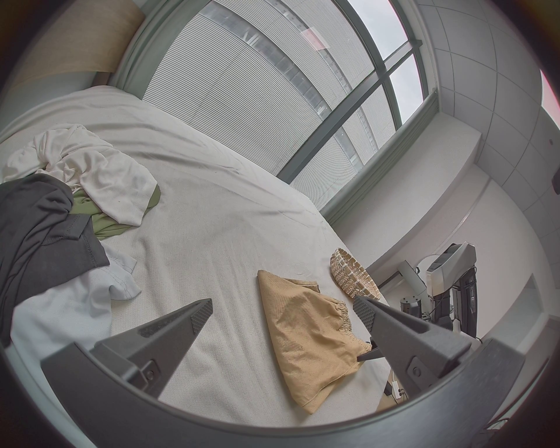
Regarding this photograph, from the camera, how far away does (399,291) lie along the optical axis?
5.939 feet

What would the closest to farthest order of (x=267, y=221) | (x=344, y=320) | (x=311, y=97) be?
(x=344, y=320)
(x=267, y=221)
(x=311, y=97)

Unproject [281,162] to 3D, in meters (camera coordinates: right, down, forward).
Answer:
(0.026, -0.608, 1.412)

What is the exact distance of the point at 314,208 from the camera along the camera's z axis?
56.79 inches

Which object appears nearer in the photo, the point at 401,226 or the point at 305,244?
the point at 305,244

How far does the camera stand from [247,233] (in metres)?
0.396

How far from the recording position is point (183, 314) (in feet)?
0.201

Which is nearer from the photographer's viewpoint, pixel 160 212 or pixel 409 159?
pixel 160 212

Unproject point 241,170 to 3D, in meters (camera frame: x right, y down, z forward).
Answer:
(-0.196, -0.281, 0.753)

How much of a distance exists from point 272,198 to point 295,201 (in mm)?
360

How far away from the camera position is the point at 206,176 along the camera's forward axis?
448 mm

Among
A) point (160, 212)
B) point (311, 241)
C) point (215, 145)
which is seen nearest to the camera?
point (160, 212)

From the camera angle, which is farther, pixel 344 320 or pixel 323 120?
pixel 323 120

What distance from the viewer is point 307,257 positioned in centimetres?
53.2

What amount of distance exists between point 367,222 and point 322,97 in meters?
1.557

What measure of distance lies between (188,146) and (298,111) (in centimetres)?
102.5

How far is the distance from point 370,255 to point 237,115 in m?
2.076

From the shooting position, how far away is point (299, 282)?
0.382m

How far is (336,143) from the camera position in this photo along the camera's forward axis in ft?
4.444

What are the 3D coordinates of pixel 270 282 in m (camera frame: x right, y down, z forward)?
(-0.017, 0.115, 0.287)

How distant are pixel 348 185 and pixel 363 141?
55.1 centimetres

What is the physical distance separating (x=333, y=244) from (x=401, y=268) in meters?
1.668

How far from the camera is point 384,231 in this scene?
1688mm
